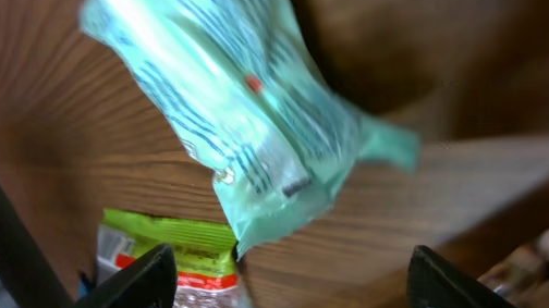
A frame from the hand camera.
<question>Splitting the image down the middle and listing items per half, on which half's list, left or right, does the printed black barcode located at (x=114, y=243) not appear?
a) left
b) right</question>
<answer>b</answer>
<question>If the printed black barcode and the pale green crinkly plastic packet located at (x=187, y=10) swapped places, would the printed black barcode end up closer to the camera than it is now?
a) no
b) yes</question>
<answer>b</answer>
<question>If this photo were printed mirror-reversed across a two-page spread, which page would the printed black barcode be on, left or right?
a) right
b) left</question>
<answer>a</answer>
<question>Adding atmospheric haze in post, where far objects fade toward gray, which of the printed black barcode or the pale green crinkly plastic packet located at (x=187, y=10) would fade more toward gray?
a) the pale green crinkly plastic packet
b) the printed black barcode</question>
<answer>b</answer>
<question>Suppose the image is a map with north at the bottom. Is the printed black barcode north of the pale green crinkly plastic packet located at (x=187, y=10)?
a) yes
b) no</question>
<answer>a</answer>
